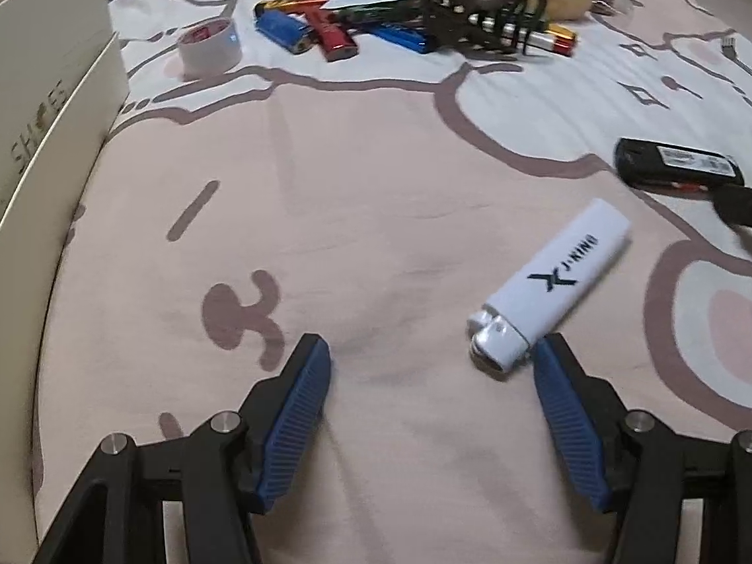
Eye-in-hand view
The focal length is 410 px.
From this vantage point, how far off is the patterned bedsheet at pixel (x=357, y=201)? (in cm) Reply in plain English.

The patterned bedsheet at pixel (x=357, y=201) lies at roughly 15.6 cm from the camera.

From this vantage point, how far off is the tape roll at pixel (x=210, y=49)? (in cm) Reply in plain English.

The tape roll at pixel (x=210, y=49) lies at roughly 21.4 cm from the camera.

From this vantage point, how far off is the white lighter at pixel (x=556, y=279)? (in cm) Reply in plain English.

The white lighter at pixel (x=556, y=279) lies at roughly 12.7 cm from the camera.

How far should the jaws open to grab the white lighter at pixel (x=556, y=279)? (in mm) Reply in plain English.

The white lighter at pixel (x=556, y=279) is approximately 21 mm in width.

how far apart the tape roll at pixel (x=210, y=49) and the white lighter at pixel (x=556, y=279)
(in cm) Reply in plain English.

The distance from the tape roll at pixel (x=210, y=49) to the white lighter at pixel (x=556, y=279) is 24.2 cm.

